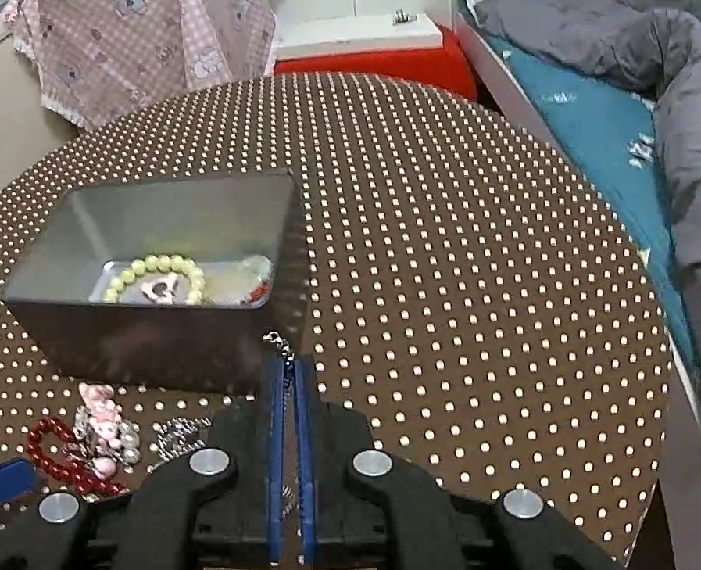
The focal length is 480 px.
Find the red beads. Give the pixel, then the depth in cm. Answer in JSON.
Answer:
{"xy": [58, 446], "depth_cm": 20.8}

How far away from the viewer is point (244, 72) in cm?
120.5

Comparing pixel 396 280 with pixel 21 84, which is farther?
pixel 21 84

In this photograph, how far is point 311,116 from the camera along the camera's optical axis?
41.3 centimetres

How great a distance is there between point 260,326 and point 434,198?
0.589 ft

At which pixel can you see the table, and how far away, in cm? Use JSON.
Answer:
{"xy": [441, 288], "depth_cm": 27.1}

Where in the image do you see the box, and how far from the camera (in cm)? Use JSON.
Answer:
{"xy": [144, 317], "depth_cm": 18.9}

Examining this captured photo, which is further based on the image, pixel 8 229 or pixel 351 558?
pixel 8 229

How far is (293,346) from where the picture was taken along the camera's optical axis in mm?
231

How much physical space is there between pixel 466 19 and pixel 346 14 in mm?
455

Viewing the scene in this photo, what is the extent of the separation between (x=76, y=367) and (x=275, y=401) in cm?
18.4

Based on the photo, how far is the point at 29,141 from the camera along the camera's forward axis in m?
0.963

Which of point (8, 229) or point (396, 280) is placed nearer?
point (396, 280)

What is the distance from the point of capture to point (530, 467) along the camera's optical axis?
0.640ft

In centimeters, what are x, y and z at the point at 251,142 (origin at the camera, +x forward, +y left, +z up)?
(39.3, 8.3, 12.1)

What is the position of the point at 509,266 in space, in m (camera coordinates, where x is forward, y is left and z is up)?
(0.279, -0.096, 0.010)

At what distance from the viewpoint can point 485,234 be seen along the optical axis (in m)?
0.298

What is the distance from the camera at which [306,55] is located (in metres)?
1.433

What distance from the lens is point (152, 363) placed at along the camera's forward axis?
0.216 meters

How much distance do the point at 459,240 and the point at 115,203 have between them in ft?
0.692
